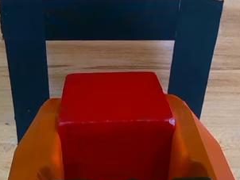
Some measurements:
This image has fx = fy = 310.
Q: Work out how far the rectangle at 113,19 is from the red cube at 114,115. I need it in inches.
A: 2.1 in
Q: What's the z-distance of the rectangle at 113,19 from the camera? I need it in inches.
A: 5.8 in
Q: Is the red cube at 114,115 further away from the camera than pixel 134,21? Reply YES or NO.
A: NO
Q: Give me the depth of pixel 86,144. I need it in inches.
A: 4.5 in
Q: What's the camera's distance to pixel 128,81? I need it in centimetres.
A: 13.5 cm
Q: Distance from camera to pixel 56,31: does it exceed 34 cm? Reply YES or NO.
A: NO
